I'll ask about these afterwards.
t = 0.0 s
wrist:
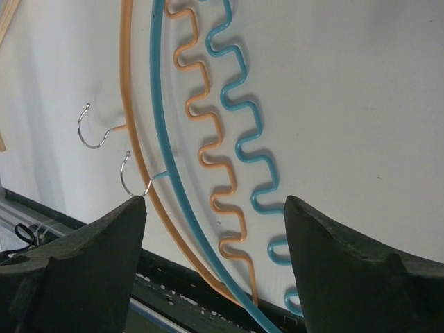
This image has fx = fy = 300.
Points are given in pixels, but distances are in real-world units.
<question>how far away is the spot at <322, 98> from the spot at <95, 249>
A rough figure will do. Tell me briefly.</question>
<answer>They're about 7 in apart.</answer>
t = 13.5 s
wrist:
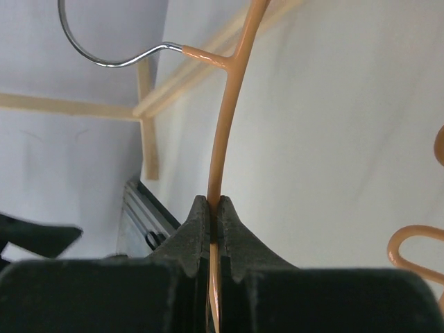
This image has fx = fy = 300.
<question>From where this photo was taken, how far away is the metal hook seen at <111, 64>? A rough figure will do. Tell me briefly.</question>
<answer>Somewhere near 24 in.</answer>
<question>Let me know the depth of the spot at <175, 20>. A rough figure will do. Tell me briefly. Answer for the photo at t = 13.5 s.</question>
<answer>21 in.</answer>
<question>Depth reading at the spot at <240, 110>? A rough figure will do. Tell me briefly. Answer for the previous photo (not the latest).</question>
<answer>Maybe 10 in.</answer>
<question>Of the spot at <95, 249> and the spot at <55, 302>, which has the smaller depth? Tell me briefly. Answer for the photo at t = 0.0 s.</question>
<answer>Going with the spot at <55, 302>.</answer>
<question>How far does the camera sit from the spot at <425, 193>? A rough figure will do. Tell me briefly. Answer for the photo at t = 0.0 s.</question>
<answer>That's 8 in.</answer>
